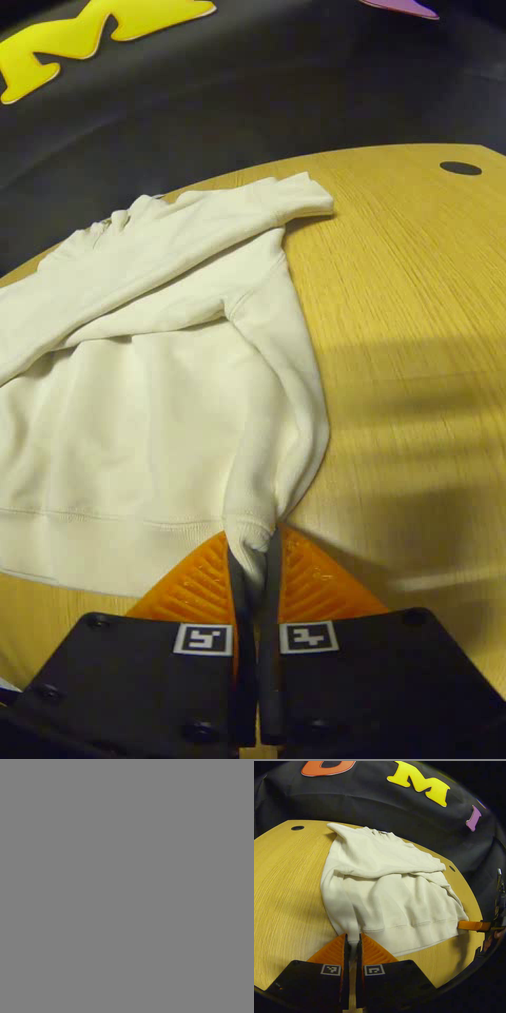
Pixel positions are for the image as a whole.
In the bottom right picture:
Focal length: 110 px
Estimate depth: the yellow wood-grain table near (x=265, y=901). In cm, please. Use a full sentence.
The estimated depth of the yellow wood-grain table near (x=265, y=901) from the camera is 11cm.
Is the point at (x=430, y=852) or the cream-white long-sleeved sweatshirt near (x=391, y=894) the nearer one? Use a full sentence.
Between the cream-white long-sleeved sweatshirt near (x=391, y=894) and the point at (x=430, y=852), the nearer to the camera turns out to be the cream-white long-sleeved sweatshirt near (x=391, y=894).
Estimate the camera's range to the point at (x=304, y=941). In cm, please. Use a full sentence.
The camera sees the point at (x=304, y=941) at a depth of 11cm.
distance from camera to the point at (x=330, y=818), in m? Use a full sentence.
Looking through the camera, the point at (x=330, y=818) is about 0.40m away.
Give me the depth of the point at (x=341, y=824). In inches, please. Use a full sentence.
The point at (x=341, y=824) sits 16in from the camera.
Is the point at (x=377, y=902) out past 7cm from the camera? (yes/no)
Yes
